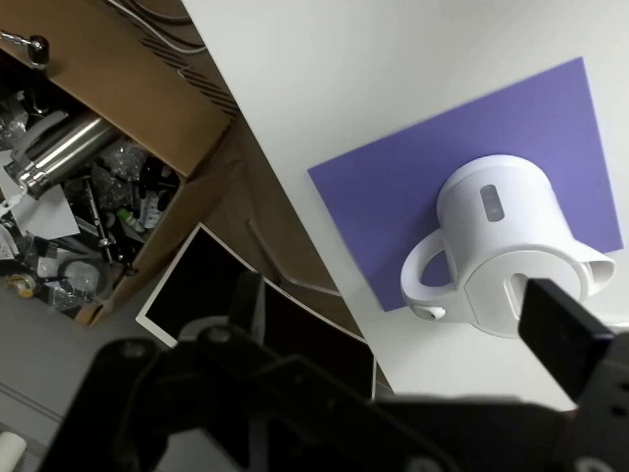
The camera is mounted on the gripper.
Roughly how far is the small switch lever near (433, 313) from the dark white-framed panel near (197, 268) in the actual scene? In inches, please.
37 in.
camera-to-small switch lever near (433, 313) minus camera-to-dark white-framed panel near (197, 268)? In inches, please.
-33 in.
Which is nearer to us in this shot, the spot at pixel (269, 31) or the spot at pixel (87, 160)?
The spot at pixel (269, 31).
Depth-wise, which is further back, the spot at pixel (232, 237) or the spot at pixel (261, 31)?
The spot at pixel (232, 237).
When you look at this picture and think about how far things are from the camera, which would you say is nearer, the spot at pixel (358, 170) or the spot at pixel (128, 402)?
The spot at pixel (128, 402).
